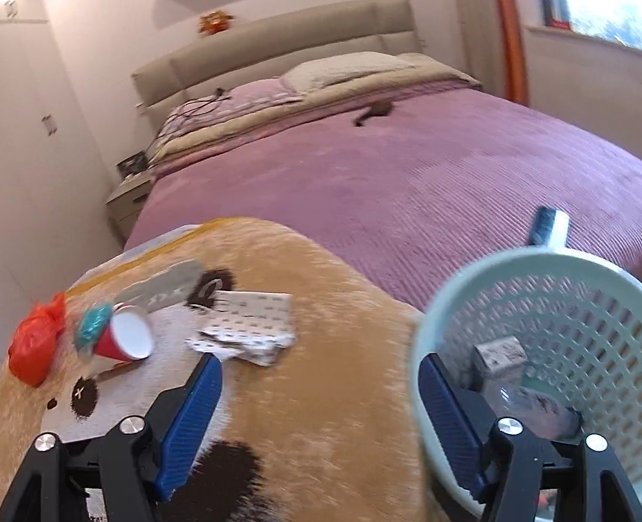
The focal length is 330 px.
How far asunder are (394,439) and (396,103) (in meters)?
1.56

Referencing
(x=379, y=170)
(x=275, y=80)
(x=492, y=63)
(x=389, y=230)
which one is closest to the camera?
(x=389, y=230)

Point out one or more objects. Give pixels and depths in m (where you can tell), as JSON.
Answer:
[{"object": "fuzzy tan blanket", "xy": [324, 359], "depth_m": 0.228}, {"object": "orange plastic bag", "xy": [37, 345]}, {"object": "red paper cup", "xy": [125, 340], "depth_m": 0.255}, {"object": "small box", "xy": [500, 353], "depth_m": 0.317}, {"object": "crumpled teal wrapper", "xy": [92, 325], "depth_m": 0.253}, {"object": "pale green basket", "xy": [452, 284], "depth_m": 0.275}]

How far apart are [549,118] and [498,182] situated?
2.293ft

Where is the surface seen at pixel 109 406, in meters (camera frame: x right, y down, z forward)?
(-0.198, 0.132, 0.237)

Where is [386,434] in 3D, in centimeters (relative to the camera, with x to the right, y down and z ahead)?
(4.0, 10.5, 17.8)

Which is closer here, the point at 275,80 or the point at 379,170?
the point at 379,170

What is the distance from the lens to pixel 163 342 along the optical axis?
0.28m

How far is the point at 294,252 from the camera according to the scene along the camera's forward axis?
12.94 inches

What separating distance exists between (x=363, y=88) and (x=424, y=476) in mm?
1642

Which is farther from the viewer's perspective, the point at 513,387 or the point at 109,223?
the point at 109,223

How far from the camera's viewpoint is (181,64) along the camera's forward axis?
1648 mm

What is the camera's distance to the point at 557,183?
0.66m

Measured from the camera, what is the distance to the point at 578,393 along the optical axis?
0.977 feet

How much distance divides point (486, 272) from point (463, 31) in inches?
102.07

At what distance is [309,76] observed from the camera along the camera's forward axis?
1.50 meters

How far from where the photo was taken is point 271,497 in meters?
0.16

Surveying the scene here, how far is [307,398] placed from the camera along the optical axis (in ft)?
0.68
